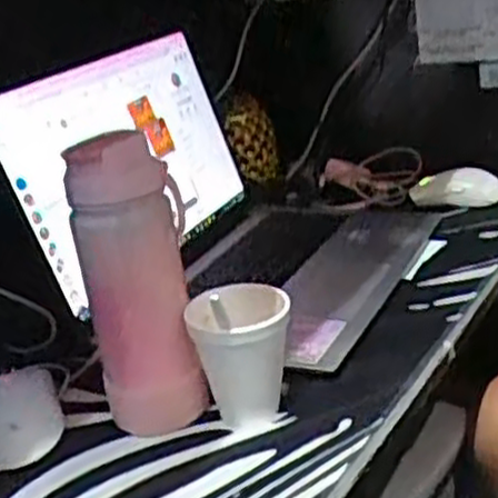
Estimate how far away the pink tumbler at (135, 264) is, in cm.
65.0
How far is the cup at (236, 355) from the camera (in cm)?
64.9
